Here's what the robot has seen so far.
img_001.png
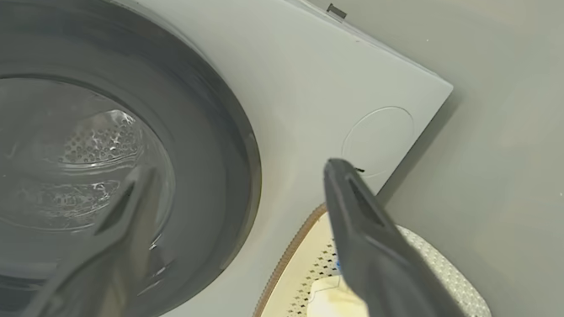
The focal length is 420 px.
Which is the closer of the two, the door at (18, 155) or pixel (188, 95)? Pixel (188, 95).
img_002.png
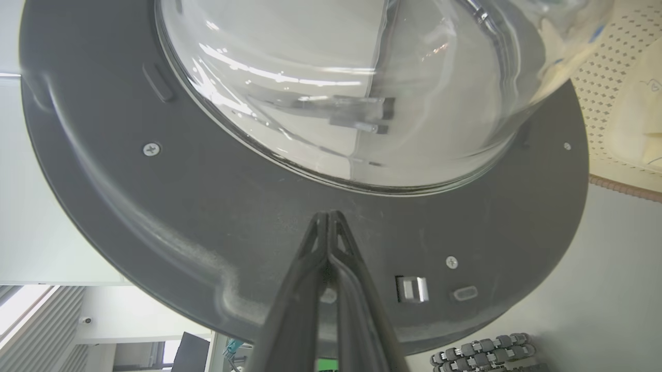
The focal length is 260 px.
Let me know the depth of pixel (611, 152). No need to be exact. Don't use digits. Thirty-three centimetres.
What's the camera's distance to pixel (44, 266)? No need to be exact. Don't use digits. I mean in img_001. Fifty-one centimetres.
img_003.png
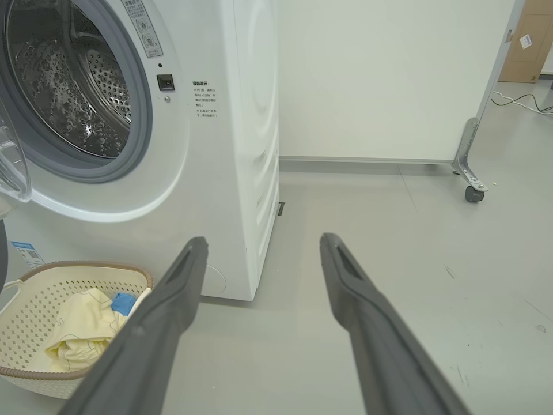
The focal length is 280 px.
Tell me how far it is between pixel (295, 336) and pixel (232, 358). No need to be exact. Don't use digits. Thirteen centimetres.
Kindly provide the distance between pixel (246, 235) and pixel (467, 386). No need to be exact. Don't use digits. Forty-five centimetres.
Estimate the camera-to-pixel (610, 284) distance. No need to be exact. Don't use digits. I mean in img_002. Thirty-nine centimetres.
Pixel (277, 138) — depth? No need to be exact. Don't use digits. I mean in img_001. Fifty centimetres.
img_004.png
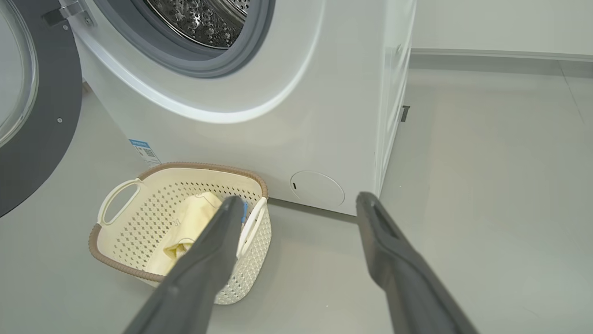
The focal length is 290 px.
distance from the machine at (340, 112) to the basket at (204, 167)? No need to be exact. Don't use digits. Thirty centimetres.
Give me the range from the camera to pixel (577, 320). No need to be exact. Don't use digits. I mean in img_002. Forty-two centimetres.
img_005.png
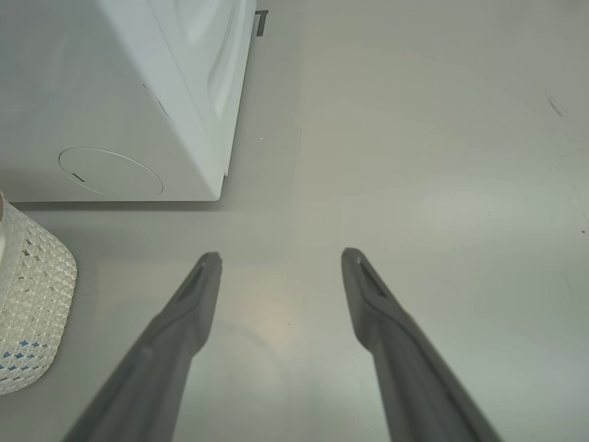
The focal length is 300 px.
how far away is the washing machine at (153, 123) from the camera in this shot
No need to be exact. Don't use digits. Twenty-four centimetres.
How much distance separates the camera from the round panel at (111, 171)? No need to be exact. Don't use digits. Thirty-one centimetres.
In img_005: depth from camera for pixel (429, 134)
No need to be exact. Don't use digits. Forty-two centimetres.
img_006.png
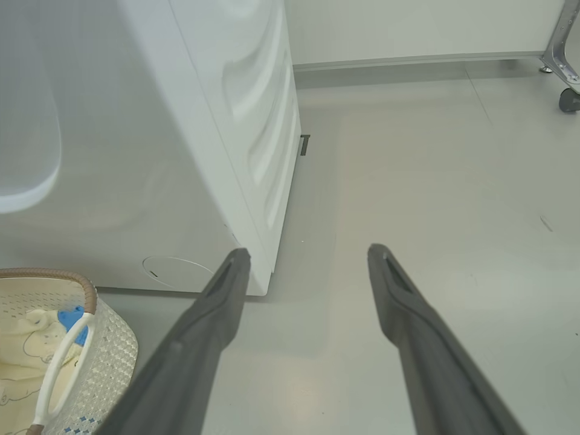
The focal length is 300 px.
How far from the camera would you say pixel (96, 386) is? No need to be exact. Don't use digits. Thirty-four centimetres.
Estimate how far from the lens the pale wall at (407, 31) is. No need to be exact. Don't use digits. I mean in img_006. Sixty-nine centimetres.
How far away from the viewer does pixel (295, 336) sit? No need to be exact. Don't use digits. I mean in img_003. Fifty-seven centimetres.
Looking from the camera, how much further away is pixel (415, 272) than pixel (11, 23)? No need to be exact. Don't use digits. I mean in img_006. Twenty-six centimetres.
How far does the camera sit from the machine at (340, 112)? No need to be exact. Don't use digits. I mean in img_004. Thirty-nine centimetres.
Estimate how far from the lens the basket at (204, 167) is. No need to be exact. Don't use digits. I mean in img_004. Fifty-six centimetres.
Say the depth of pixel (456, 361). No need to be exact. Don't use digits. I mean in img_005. Thirty centimetres.
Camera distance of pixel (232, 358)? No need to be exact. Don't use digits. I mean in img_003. Fifty-three centimetres.
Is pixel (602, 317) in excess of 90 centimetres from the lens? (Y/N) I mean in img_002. N.
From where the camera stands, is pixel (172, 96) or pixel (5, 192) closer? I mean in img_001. Pixel (172, 96).
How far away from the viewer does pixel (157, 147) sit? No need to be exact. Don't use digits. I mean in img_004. Sixty-four centimetres.
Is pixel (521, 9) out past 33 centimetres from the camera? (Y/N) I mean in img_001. Y.
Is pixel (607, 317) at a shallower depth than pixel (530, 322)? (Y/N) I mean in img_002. Y.
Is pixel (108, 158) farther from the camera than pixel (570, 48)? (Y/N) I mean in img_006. N.
